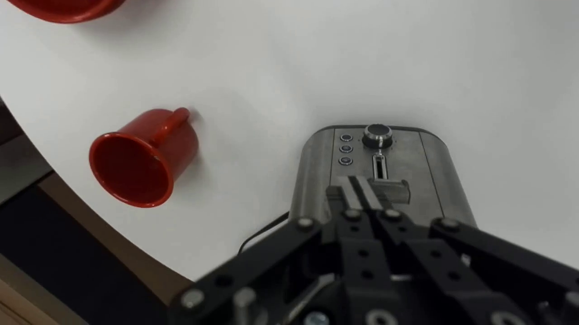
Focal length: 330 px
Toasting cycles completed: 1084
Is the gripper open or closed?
It looks closed.
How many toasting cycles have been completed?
1084 cycles
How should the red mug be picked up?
Grip it gently by its handle or rim, so that it doesn't roll away or get chipped.
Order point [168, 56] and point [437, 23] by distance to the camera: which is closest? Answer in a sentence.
Between point [168, 56] and point [437, 23], the one that comes first in depth is point [437, 23].
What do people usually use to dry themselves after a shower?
A towel
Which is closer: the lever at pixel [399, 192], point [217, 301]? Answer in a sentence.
Between point [217, 301] and the lever at pixel [399, 192], the nearer to the camera turns out to be point [217, 301].
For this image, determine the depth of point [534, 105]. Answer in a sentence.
Point [534, 105] sits 31.2 centimeters from the camera.
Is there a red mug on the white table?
Yes, a red mug is lying on the white table.
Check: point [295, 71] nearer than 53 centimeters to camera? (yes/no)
Yes.
